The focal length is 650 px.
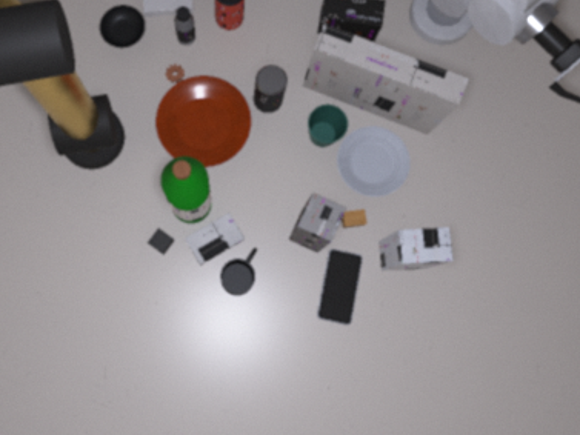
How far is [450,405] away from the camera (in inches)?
53.98

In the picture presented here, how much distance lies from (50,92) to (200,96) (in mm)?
468

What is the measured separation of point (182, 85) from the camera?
1.410 metres

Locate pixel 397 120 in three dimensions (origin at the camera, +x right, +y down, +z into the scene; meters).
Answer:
(0.232, -0.212, 1.446)

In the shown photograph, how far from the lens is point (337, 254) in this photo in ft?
4.566

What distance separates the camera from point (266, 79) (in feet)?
4.337

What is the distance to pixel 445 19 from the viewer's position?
144.2 centimetres

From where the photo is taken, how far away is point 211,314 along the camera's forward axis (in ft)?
4.439

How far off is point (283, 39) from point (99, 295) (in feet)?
2.302

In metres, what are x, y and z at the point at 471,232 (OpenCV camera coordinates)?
(0.382, 0.032, 1.436)

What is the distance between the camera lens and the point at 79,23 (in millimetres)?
1431

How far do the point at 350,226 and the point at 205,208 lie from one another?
31.6cm

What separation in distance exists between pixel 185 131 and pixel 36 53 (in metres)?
0.556

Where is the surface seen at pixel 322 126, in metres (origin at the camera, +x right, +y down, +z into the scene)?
(0.069, -0.200, 1.440)

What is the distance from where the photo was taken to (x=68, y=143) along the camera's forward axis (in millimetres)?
1254

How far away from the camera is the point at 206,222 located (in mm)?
1384
